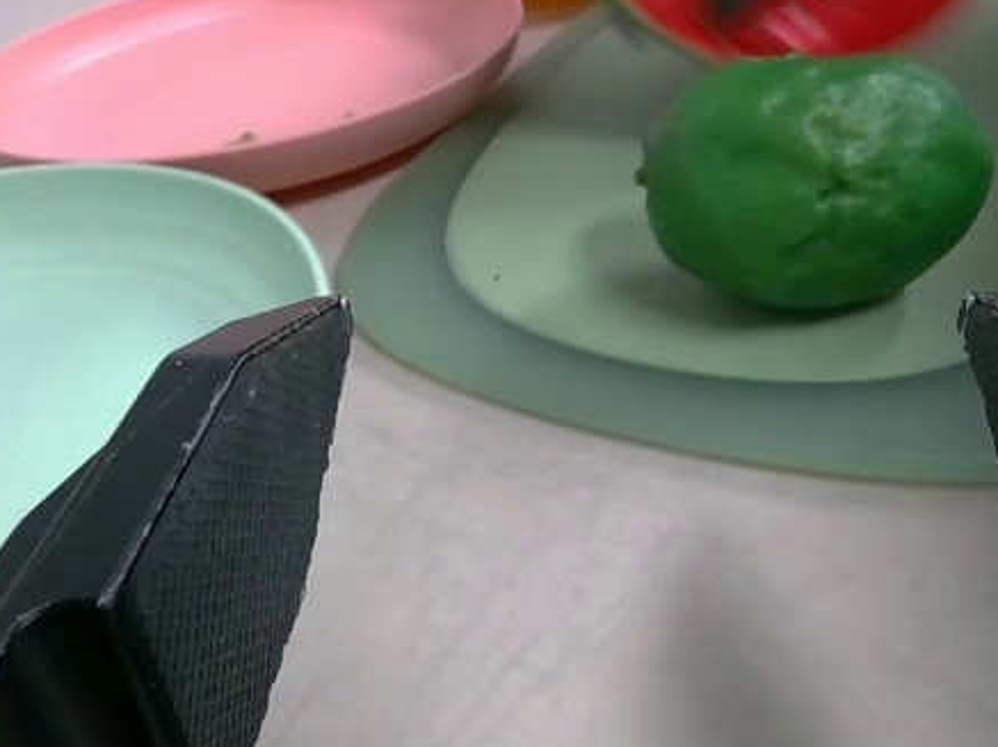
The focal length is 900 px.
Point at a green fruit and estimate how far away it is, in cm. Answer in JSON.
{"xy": [811, 181], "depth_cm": 16.7}
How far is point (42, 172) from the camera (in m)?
0.239
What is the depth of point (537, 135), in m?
0.282
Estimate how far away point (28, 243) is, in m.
0.234
